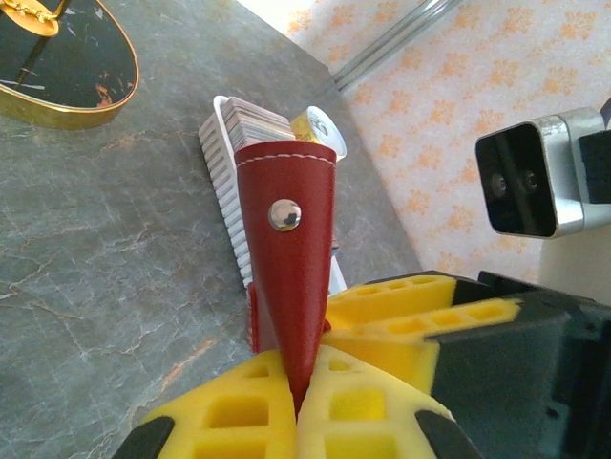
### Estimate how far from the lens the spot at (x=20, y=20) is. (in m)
approx. 0.243 meters

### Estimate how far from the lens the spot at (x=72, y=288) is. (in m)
approx. 0.213 meters

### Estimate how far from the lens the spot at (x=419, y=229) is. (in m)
approx. 0.776 meters

